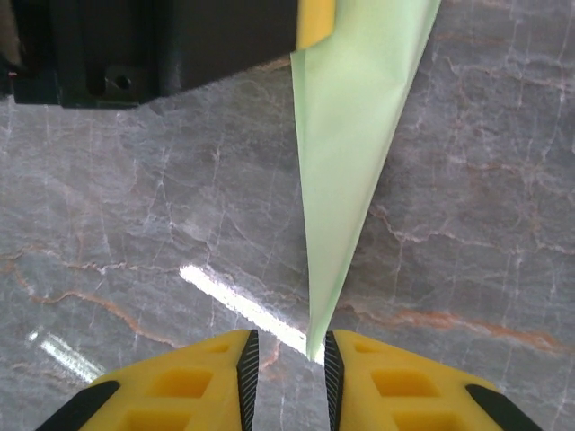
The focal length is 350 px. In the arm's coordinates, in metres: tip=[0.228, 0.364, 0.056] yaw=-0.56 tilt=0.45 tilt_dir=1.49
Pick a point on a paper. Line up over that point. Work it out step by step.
Paper: at (352, 78)
Where the gripper would land: (311, 307)
Gap right in the image: about 0.014 m
Gap up in the image: about 0.077 m
Image right, in the arm's axes = (cos(yaw), sin(yaw)) = (cos(-0.56), sin(-0.56)) = (0.847, -0.531)
Image up, in the arm's axes = (-sin(yaw), cos(yaw)) = (0.531, 0.847)
Move = gap right * image right + gap up * image up = 0.014 * (0.847, -0.531) + 0.077 * (0.531, 0.847) = (0.053, 0.058) m
New position = tip + move = (0.228, 0.364) + (0.053, 0.058) = (0.281, 0.422) m
Length of the move = sqrt(0.053^2 + 0.058^2) = 0.079 m
Lined up to begin with (within 0.02 m)? 0.079 >= 0.02, so no
